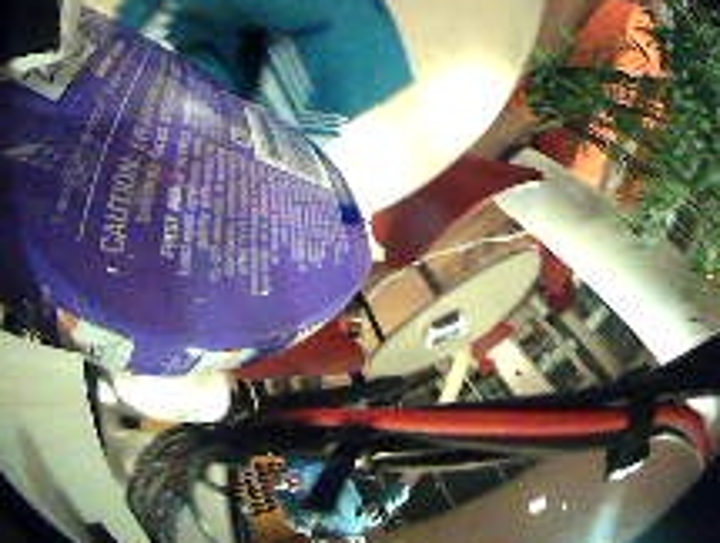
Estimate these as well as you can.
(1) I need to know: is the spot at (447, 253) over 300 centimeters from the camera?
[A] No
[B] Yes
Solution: [A]
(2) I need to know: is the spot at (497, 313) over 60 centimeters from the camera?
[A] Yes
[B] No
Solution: [A]
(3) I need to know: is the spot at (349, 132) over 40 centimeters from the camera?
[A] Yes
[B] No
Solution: [B]
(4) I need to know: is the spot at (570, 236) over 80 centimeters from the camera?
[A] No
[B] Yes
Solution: [B]
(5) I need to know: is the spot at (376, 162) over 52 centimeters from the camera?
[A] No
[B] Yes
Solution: [A]
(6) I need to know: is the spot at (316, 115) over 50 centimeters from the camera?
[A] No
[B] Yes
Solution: [A]
